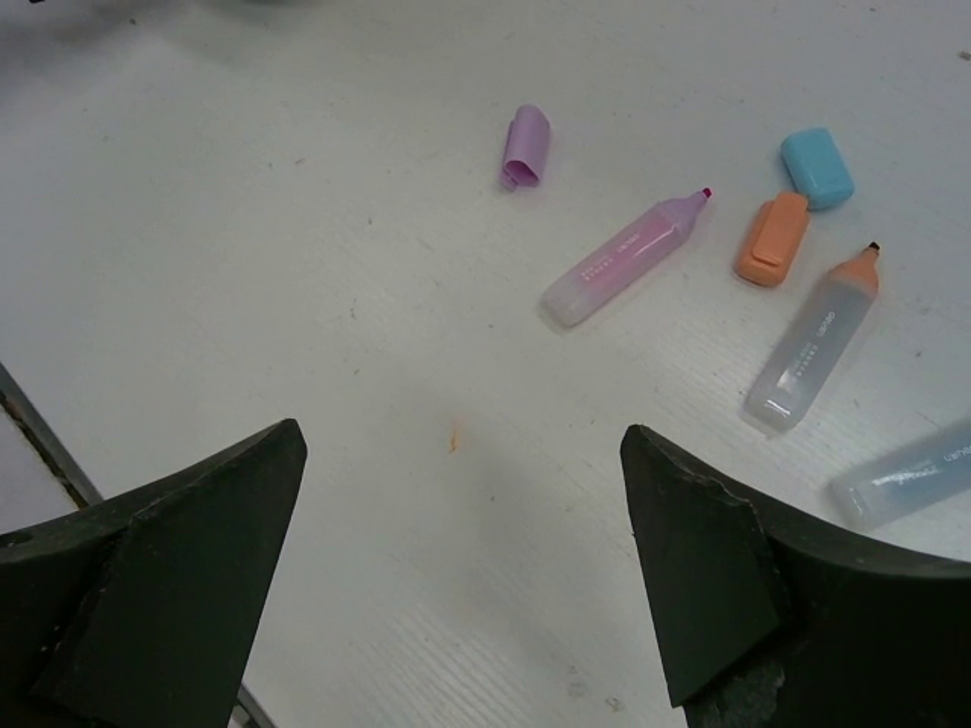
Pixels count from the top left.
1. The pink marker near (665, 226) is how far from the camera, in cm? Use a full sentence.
From where the picture was taken, the pink marker near (665, 226) is about 29.3 centimetres away.
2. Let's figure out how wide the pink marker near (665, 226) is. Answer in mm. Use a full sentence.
The true width of the pink marker near (665, 226) is 23 millimetres.
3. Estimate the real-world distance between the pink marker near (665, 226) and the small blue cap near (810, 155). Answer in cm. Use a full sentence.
The distance separating the pink marker near (665, 226) and the small blue cap near (810, 155) is roughly 8.0 centimetres.
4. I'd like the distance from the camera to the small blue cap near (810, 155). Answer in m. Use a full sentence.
The small blue cap near (810, 155) is at a depth of 0.291 metres.
